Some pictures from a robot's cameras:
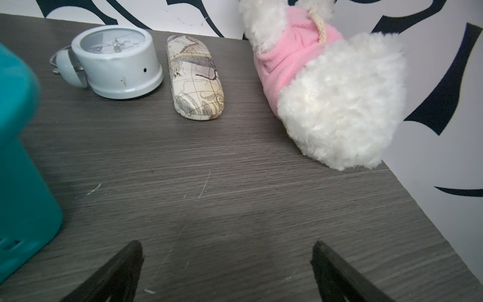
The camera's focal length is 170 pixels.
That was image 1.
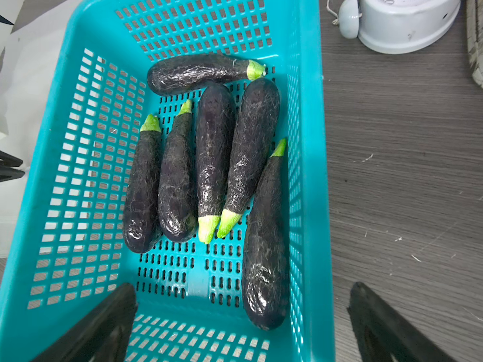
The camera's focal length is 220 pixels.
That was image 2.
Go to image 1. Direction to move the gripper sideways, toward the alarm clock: left.
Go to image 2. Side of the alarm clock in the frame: right.
